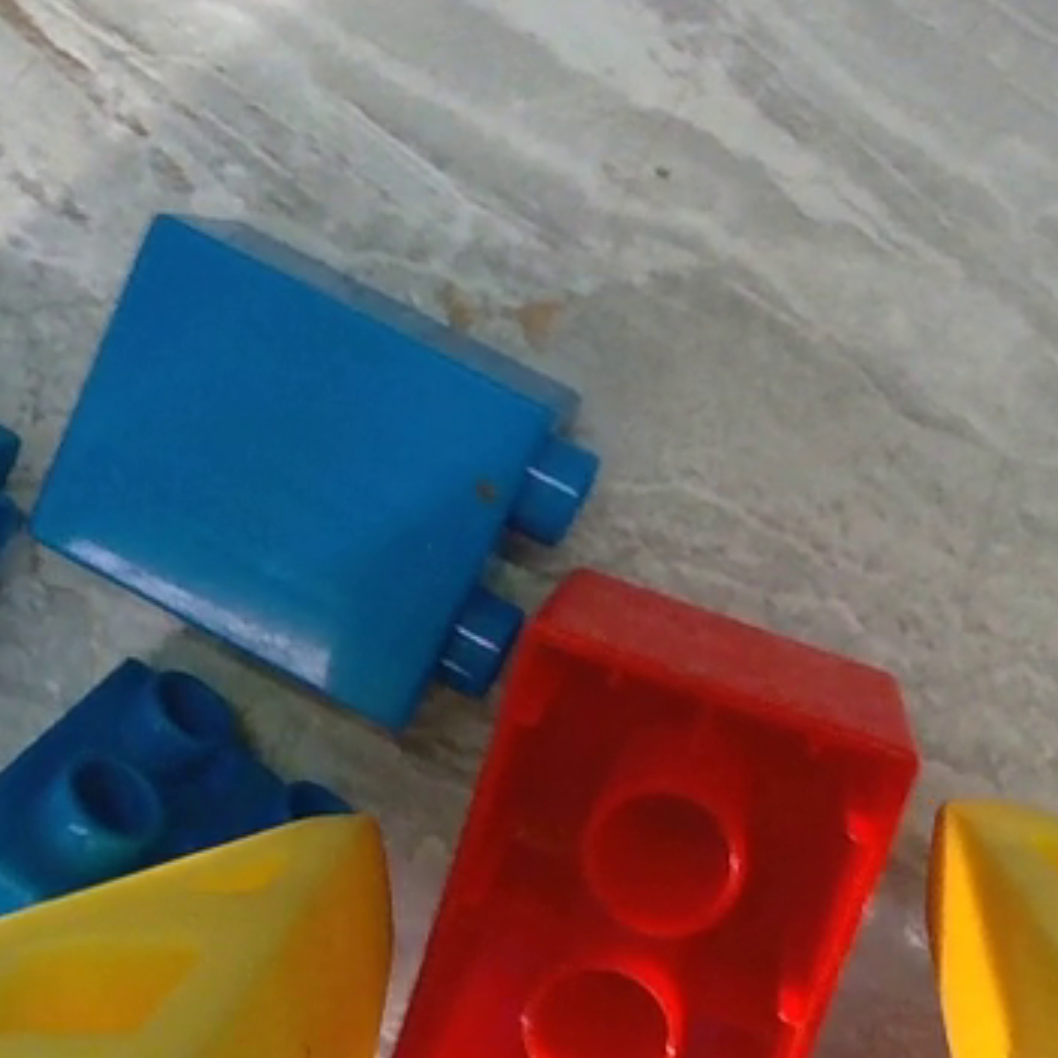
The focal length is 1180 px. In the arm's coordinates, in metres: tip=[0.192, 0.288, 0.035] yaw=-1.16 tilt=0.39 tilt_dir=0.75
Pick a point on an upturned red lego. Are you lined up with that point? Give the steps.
Upturned red lego: at (661, 875)
Where the gripper would land: (662, 866)
Error right in the picture ≈ 0.000 m
Error up in the picture ≈ 0.000 m
Picture right, in the arm's axes = (cos(yaw), sin(yaw)) = (cos(-1.16), sin(-1.16)) = (0.399, -0.917)
Picture up, in the arm's axes = (-sin(yaw), cos(yaw)) = (0.917, 0.399)
Move = error right × picture right + error up × picture up = 0.000 × (0.399, -0.917) + 0.000 × (0.917, 0.399) = (0.000, 0.000) m
New position = tip + move = (0.192, 0.288) + (0.000, 0.000) = (0.192, 0.288) m
Distance to move = √(0.000² + 0.000²) = 0.000 m
Lined up (within 0.02 m)? 0.000 < 0.02, so yes
